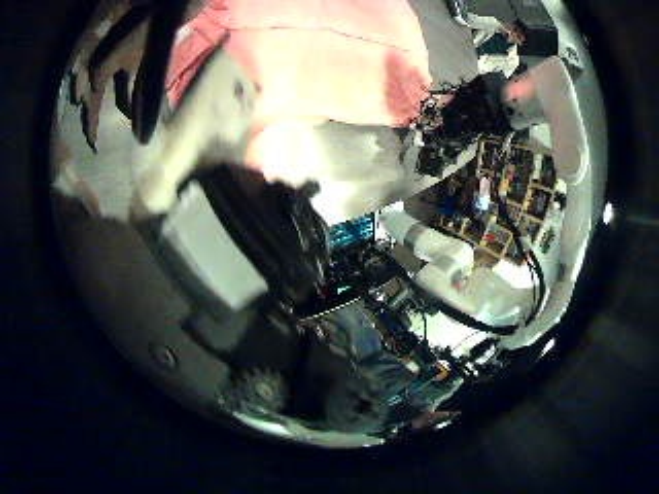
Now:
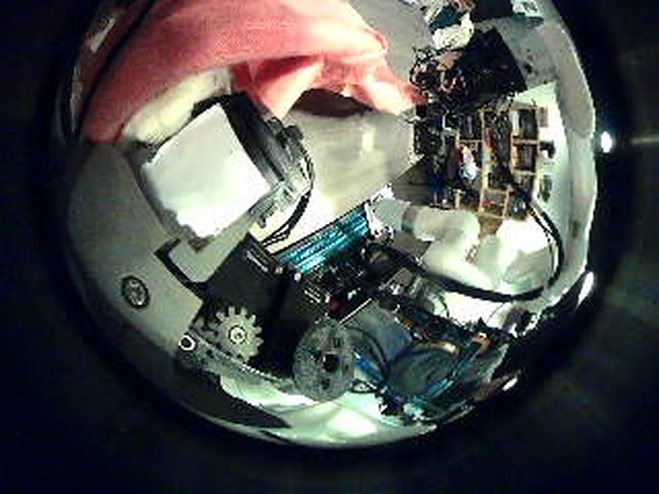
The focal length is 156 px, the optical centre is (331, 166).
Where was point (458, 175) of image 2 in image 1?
[470, 204]
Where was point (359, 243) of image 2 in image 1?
[360, 245]
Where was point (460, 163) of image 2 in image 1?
[475, 192]
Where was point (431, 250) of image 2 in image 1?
[424, 269]
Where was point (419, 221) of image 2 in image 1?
[421, 240]
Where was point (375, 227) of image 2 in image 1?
[379, 234]
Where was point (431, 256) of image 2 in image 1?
[423, 275]
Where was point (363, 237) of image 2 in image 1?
[365, 240]
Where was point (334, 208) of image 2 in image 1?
[349, 210]
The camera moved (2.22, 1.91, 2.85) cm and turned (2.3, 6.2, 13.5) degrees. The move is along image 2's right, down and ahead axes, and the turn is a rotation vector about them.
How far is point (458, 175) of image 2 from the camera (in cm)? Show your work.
In image 1: (470, 204)
Lens distortion: too large to triangulate
Estimated depth ~ 133.3 cm
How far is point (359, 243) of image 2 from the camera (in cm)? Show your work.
In image 1: (360, 245)
Lens distortion: too large to triangulate
Estimated depth ~ 50.4 cm
